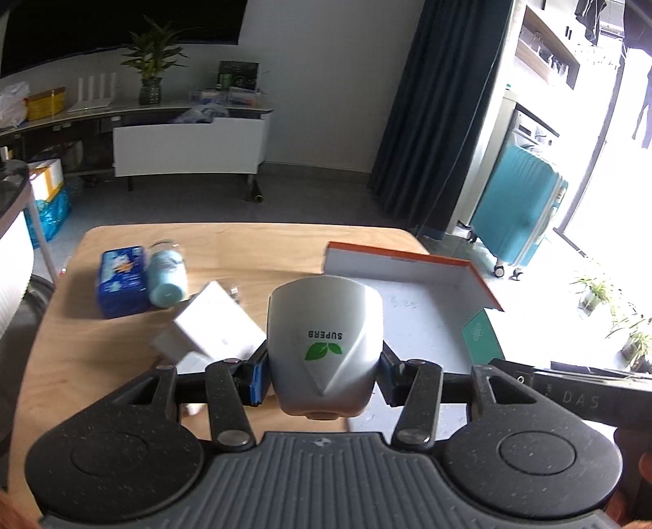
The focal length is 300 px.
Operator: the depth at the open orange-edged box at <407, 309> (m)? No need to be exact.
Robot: 0.38m
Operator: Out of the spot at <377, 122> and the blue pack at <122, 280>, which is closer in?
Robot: The blue pack at <122, 280>
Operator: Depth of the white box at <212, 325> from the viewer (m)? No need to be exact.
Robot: 0.24m
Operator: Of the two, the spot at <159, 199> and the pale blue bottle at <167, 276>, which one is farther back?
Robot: The spot at <159, 199>
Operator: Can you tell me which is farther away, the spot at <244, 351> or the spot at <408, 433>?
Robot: The spot at <244, 351>
